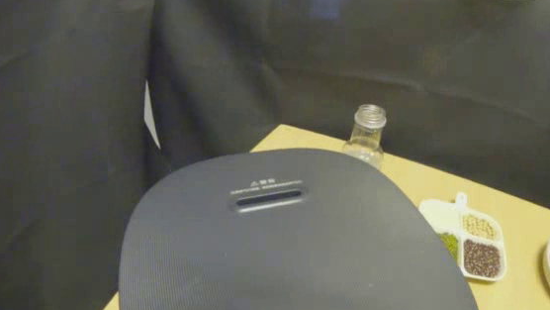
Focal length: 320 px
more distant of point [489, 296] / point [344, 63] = point [344, 63]
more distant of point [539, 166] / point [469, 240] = point [539, 166]
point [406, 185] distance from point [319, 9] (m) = 0.445
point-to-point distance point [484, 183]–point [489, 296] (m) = 0.405
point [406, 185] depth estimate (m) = 0.555
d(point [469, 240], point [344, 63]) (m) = 0.461
